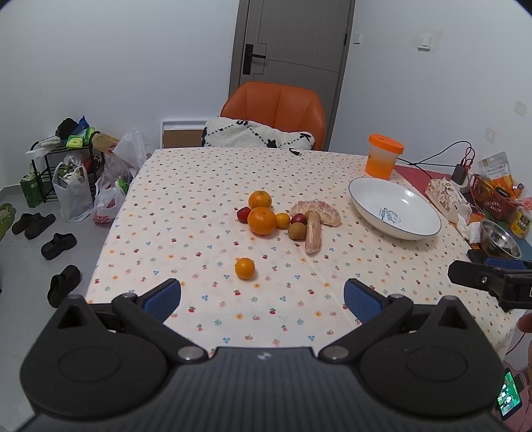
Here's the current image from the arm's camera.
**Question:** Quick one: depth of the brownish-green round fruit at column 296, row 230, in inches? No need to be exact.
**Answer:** About 14 inches

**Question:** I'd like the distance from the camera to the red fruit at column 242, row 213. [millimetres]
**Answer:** About 379 millimetres

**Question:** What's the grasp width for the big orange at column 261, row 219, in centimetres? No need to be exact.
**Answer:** About 4 centimetres

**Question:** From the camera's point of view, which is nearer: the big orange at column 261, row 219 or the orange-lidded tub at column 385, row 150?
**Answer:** The big orange

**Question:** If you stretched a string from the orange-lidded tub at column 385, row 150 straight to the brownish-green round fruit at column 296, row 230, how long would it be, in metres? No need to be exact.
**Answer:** About 0.39 metres

